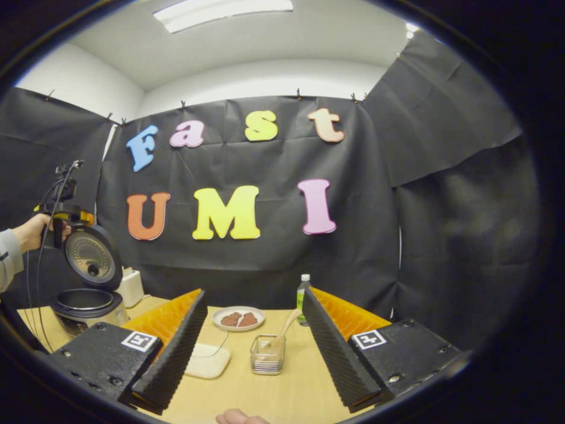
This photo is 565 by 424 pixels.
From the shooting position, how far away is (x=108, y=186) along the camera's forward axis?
2.921 feet

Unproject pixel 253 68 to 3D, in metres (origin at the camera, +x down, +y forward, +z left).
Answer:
(-1.808, 1.596, 0.222)

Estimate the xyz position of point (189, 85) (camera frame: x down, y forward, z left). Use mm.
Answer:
(-1670, 1598, 981)

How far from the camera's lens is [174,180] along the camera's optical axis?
0.980m

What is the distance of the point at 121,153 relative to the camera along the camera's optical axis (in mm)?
962

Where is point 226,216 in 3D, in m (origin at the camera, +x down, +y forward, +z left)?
(0.024, 0.962, 0.279)

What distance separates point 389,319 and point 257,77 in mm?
2517

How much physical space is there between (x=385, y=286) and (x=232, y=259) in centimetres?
83.7

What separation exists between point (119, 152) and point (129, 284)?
3.434 ft

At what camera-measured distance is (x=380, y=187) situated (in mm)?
975

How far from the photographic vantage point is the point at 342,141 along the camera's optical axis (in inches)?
40.84

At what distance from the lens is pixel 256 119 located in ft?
3.473

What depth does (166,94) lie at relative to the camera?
1.597 meters

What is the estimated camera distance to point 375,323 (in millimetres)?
89

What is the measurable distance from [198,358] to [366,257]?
882 millimetres

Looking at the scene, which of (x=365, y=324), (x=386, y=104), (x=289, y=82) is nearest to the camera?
(x=365, y=324)

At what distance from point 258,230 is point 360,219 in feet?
1.722

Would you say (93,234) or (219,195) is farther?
(219,195)

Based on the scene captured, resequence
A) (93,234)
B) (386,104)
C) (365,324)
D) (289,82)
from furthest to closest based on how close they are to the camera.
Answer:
(289,82), (386,104), (93,234), (365,324)

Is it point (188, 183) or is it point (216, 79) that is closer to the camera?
point (188, 183)

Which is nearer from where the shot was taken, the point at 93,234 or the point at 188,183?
the point at 93,234

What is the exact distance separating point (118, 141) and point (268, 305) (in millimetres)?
1608

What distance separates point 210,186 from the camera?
3.267 ft
